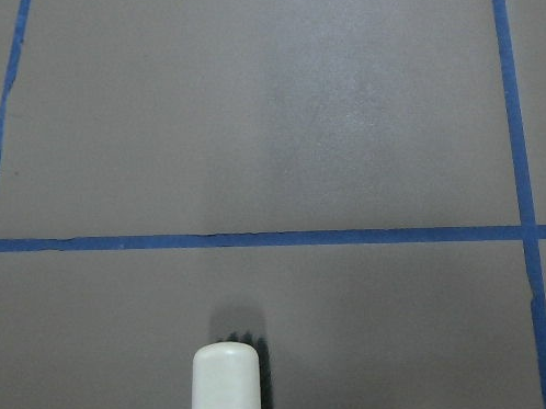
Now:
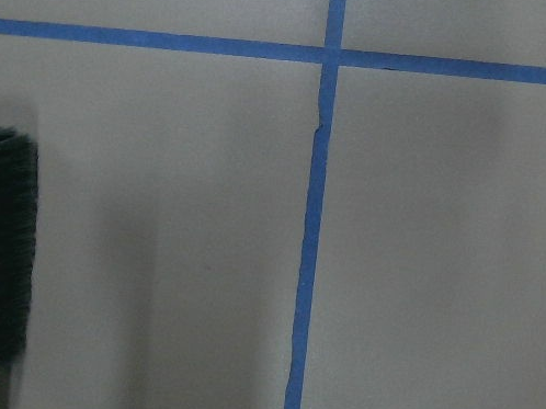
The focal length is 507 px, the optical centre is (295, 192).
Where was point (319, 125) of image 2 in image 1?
[533, 294]
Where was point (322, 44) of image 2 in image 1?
[519, 223]
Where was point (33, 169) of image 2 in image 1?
[265, 369]
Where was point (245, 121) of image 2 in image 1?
[461, 299]
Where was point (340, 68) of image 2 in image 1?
[540, 242]
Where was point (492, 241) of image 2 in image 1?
out of view
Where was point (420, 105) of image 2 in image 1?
out of view
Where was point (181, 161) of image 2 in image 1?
[407, 345]
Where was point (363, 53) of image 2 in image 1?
out of view
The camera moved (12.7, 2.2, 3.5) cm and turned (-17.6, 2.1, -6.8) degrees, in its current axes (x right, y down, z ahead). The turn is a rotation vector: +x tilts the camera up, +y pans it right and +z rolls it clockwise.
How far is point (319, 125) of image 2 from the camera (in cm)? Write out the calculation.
In image 1: (533, 294)
Lens distortion: small
With the camera's turn undone = (533, 294) rotated by (17.6, -2.1, 6.8) degrees = (502, 162)
Shift in x = 502 - 319 = 183 px
Pixels from centre = 502 - 295 = 207 px
Depth = (focal length * move right - pixels from centre * move ahead) / shift = (507 * 12.7 - 207 * 3.5) / 183 = (6438.9 - 724.5) / 183 = 5714.4 / 183 = 31.2 cm
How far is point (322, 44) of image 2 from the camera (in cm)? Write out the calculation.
In image 1: (519, 223)
Lens distortion: small
With the camera's turn undone = (519, 223) rotated by (17.6, -2.1, 6.8) degrees = (506, 92)
Shift in x = 506 - 322 = 184 px
Pixels from centre = 506 - 295 = 211 px
Depth = (focal length * move right - pixels from centre * move ahead) / shift = (507 * 12.7 - 211 * 3.5) / 184 = (6438.9 - 738.5) / 184 = 5700.4 / 184 = 31.0 cm
